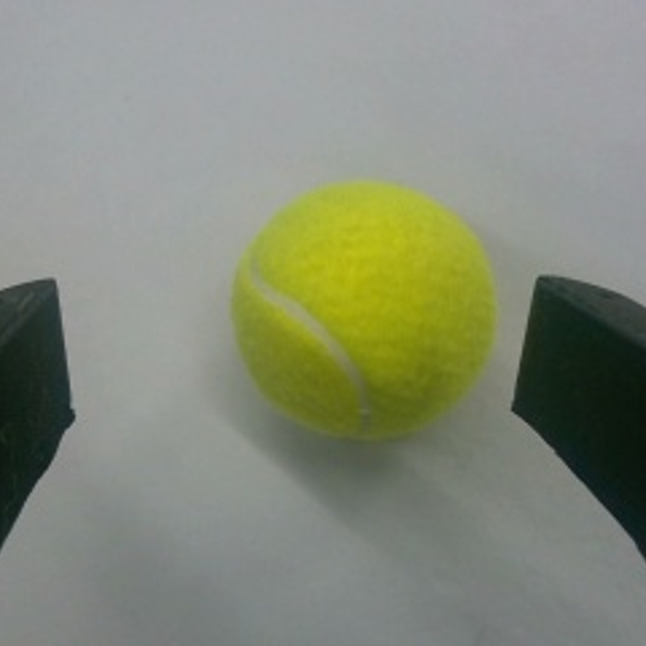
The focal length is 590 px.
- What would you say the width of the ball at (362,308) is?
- Around 2.3 inches.
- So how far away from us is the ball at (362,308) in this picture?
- Around 4.8 inches.
